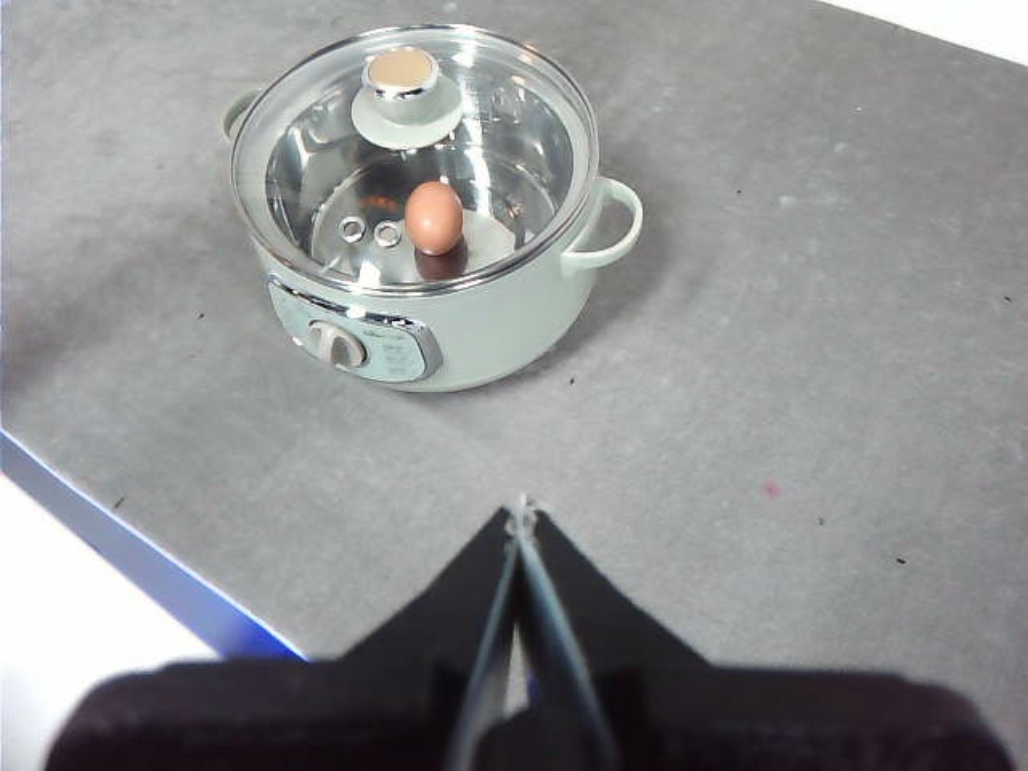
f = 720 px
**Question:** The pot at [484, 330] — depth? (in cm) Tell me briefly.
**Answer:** The pot at [484, 330] is at a depth of 45.7 centimeters.

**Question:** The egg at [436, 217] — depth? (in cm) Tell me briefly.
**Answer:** The egg at [436, 217] is at a depth of 49.9 centimeters.

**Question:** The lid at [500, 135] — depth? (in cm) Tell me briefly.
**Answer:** The lid at [500, 135] is at a depth of 52.9 centimeters.

